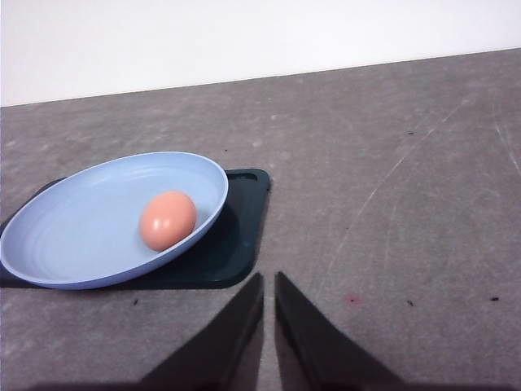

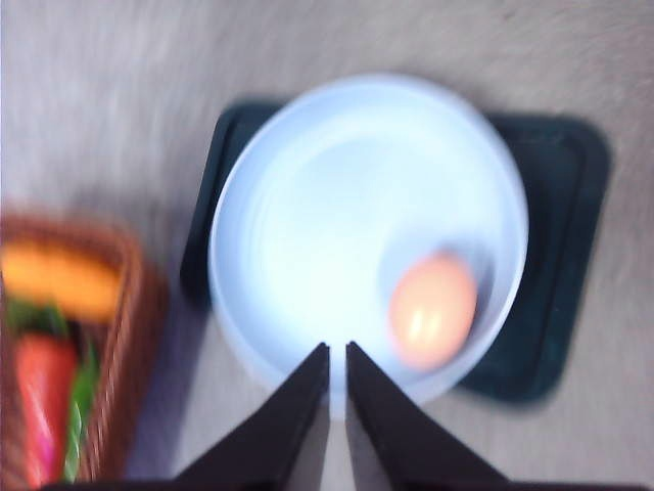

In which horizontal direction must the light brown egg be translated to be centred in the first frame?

right

